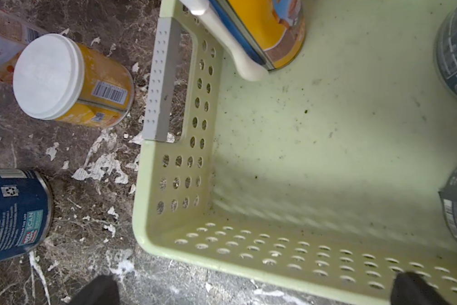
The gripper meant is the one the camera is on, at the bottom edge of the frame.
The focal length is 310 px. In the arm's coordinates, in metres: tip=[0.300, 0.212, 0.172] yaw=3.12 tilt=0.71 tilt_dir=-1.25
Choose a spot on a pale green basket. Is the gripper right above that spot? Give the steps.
Pale green basket: pixel (288, 194)
Where the gripper would land: (307, 228)
Gap right in the picture: about -0.015 m
Gap up in the picture: about 0.024 m
Picture right, in the arm's axes = (cos(yaw), sin(yaw)) = (cos(3.12), sin(3.12)) = (-1.000, 0.022)
Picture up, in the arm's axes = (-sin(yaw), cos(yaw)) = (-0.022, -1.000)
Move = gap right * picture right + gap up * picture up = -0.015 * (-1.000, 0.022) + 0.024 * (-0.022, -1.000) = (0.014, -0.024) m
Target = tip + move = (0.300, 0.212) + (0.014, -0.024) = (0.314, 0.188) m
Length of the move = sqrt(0.014^2 + (-0.024)^2) = 0.028 m
Lined up (within 0.02 m)? 0.028 >= 0.02, so no
